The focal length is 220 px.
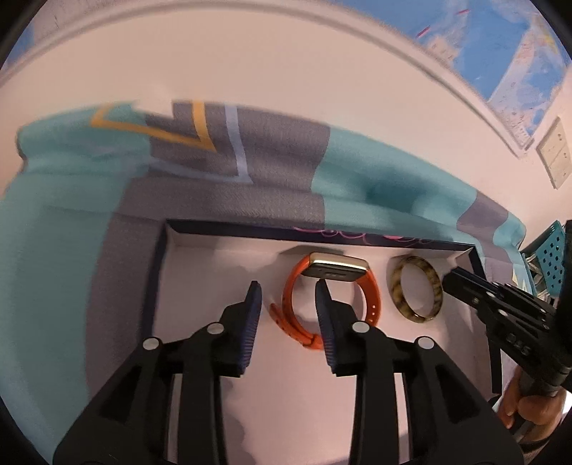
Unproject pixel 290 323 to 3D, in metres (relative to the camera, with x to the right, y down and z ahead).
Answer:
(0.002, 0.052, 0.115)

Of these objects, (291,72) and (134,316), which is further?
(291,72)

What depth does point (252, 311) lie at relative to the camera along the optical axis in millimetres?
95

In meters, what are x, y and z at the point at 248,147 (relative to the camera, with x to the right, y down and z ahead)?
(-0.036, -0.076, 0.188)

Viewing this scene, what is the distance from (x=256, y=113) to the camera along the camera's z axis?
16.9 centimetres

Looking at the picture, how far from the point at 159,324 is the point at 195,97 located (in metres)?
0.184

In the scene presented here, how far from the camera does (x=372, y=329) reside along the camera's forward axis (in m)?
0.076

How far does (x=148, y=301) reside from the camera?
93mm

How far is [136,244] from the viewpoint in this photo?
126 millimetres

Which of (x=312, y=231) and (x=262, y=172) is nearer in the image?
(x=312, y=231)

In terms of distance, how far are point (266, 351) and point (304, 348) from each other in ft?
0.078

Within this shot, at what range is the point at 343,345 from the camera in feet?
0.239

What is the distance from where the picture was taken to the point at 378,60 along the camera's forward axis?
0.131m

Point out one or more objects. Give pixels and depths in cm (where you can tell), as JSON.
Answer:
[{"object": "orange watch", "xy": [365, 286], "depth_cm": 14.5}, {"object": "tortoiseshell bangle", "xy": [434, 283]}, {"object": "white floor", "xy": [200, 286], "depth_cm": 12.7}, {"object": "teal perforated basket", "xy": [547, 258]}, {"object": "wall socket", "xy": [554, 154]}]

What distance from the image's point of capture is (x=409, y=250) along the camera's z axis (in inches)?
6.68

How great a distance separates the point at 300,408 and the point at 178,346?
0.282 feet

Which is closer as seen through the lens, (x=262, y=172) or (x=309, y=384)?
(x=309, y=384)

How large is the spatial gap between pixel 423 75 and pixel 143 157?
0.924 feet
